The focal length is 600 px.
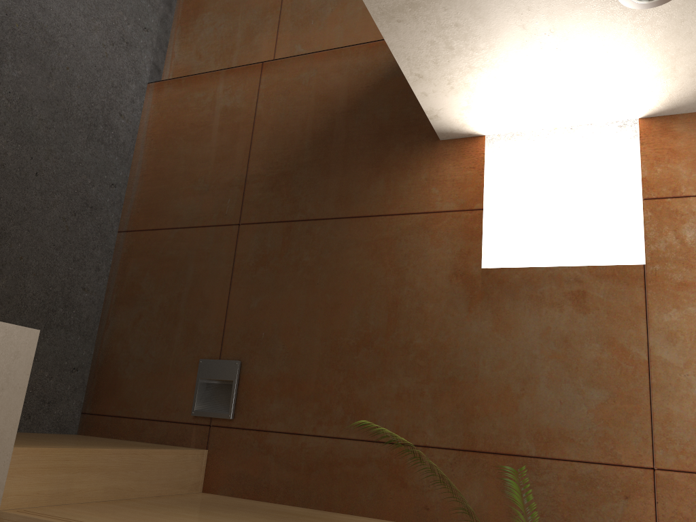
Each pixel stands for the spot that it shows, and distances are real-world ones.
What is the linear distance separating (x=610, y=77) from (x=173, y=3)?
2.81 metres

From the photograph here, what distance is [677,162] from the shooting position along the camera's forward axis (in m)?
2.27

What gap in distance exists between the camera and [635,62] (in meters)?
2.04

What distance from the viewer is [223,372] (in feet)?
9.10

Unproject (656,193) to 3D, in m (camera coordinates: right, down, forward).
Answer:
(1.16, -0.25, 2.27)

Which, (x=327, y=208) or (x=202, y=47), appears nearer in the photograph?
(x=327, y=208)

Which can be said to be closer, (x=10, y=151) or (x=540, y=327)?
(x=540, y=327)

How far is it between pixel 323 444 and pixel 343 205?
3.49 feet

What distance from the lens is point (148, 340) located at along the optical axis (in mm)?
3021

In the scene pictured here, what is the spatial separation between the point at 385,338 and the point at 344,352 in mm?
195

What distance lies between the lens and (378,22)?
196 centimetres

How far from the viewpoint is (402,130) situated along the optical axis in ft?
9.15

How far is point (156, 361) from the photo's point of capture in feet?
9.71

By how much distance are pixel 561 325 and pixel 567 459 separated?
483 mm

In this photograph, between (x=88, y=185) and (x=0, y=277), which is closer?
(x=0, y=277)

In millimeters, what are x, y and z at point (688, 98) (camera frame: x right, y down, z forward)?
(1253, -598, 2216)

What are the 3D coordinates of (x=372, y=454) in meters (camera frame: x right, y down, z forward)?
(0.10, 0.77, 2.41)

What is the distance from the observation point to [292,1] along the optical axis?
135 inches

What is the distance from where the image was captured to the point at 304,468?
2505 millimetres

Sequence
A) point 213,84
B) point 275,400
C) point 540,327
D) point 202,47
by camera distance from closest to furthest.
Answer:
point 540,327, point 275,400, point 213,84, point 202,47

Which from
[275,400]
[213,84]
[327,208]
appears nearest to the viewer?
[275,400]

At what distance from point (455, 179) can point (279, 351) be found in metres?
1.09

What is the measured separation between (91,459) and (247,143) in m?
1.70
